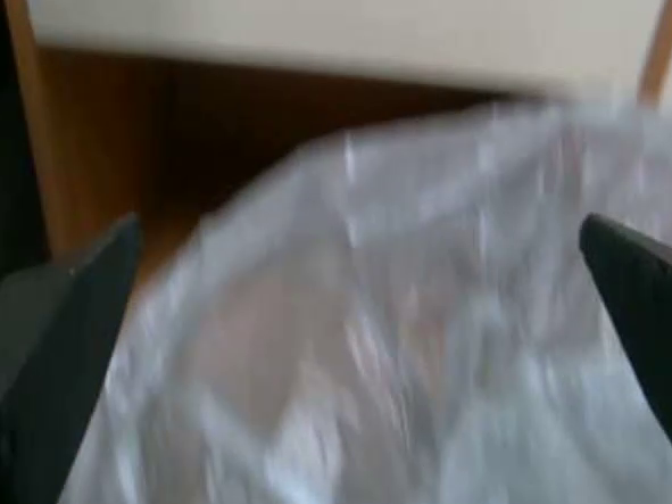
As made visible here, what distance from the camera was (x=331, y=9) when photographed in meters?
0.320

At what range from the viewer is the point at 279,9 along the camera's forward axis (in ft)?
1.052

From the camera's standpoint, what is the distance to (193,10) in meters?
0.321

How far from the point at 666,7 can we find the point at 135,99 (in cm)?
41.6

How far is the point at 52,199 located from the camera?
380 mm

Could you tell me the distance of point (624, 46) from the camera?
32.8cm

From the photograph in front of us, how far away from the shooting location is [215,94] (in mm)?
676

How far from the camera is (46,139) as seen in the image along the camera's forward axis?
35.6 cm

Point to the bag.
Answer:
[400,357]

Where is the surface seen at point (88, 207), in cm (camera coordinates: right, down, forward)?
(-19.0, -2.6, 42.2)

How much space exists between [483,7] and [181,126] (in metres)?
0.428

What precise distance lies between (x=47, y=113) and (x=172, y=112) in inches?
11.48

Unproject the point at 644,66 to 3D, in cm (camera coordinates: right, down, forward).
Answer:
(18.2, -8.2, 33.4)

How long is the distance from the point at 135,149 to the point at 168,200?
0.068 meters

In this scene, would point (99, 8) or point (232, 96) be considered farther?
point (232, 96)

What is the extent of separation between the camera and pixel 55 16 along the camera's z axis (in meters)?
0.322
